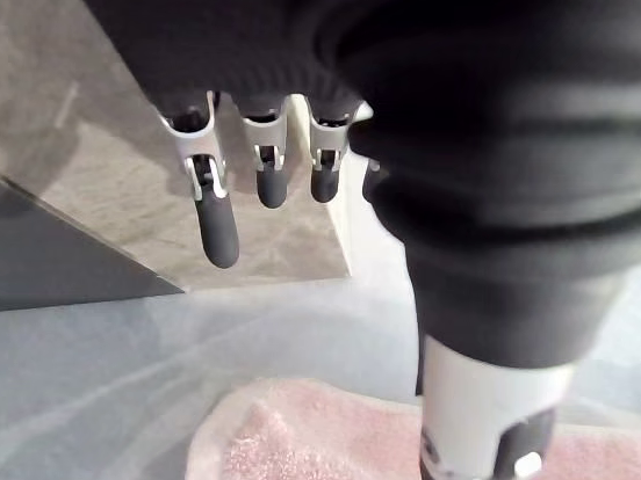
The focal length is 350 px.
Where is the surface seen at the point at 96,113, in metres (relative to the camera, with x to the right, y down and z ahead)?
(-0.079, -0.045, 0.123)

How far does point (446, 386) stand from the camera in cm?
7.7

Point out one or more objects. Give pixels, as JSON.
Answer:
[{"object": "pink towel", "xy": [317, 450]}]

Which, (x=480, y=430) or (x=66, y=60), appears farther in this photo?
(x=66, y=60)

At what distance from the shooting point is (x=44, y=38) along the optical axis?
10.0 centimetres

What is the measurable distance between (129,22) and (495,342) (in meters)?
0.09

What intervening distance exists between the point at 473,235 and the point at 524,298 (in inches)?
0.58

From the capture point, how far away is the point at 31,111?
122 millimetres

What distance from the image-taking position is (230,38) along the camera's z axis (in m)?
0.07

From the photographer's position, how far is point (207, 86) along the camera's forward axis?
0.271 ft

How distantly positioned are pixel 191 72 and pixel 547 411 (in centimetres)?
10.6

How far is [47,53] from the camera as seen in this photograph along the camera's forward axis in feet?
0.34

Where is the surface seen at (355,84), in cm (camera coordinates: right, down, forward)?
(0.7, -2.9, 6.5)

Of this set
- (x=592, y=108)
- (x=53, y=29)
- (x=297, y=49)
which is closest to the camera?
(x=592, y=108)

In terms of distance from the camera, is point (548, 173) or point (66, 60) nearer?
point (548, 173)

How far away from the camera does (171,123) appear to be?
98mm

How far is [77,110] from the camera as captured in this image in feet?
0.40

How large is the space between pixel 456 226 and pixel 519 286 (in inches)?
0.59
